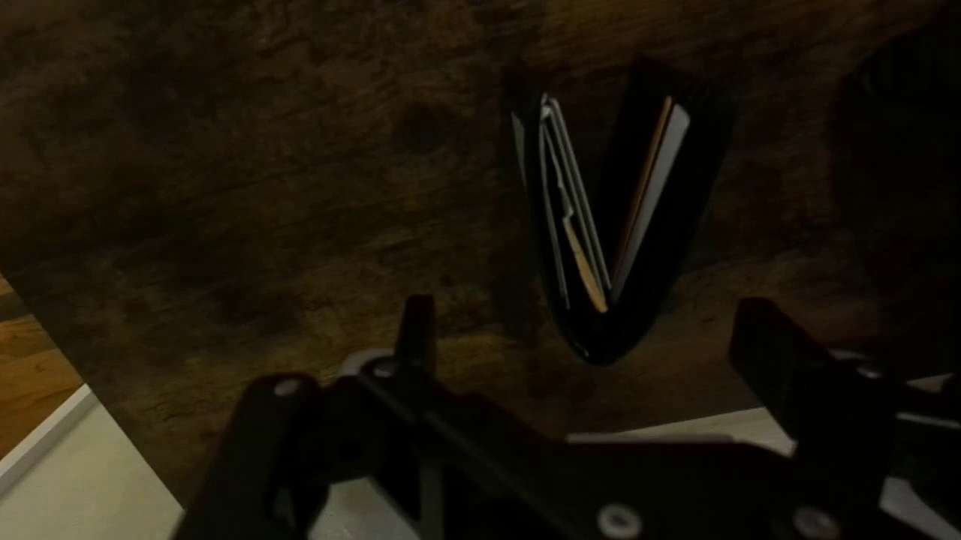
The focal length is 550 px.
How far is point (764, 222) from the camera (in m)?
0.286
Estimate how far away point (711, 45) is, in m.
0.251
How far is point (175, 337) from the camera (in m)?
0.351
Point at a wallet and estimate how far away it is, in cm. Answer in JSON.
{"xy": [606, 338], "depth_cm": 22.6}
